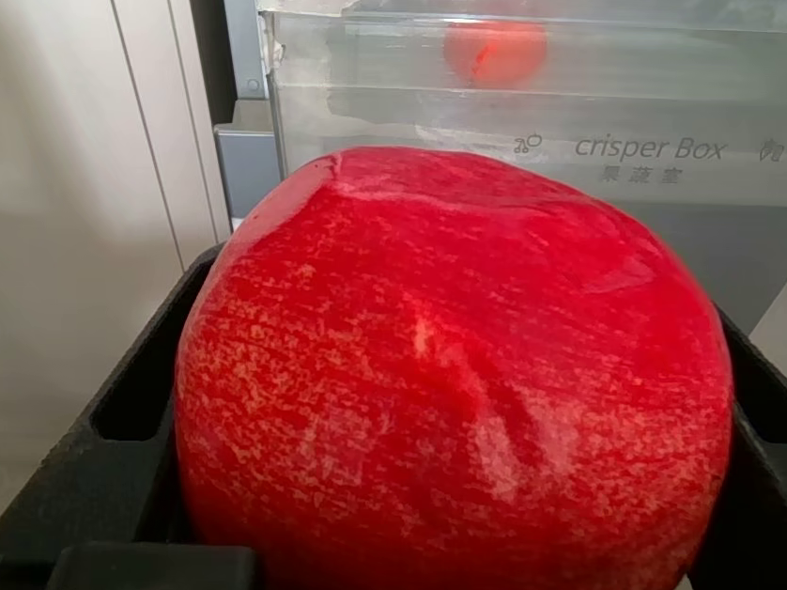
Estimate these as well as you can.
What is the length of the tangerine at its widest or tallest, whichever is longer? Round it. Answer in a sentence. The longest side of the tangerine is approximately 6 centimetres.
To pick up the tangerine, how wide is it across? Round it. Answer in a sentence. A grasp on the tangerine requires a jaw opening of about 4 centimetres.
